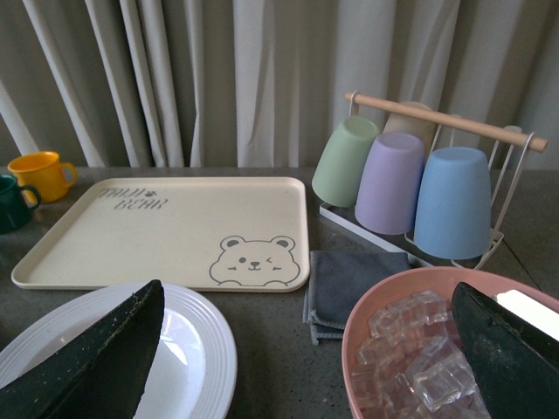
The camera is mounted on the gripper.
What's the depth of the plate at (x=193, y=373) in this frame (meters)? Its depth is about 0.320m.
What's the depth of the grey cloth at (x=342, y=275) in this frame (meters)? Its depth is about 0.412m.
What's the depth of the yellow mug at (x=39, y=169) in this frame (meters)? Its depth is about 0.562m.
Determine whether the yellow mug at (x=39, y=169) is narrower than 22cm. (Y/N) Y
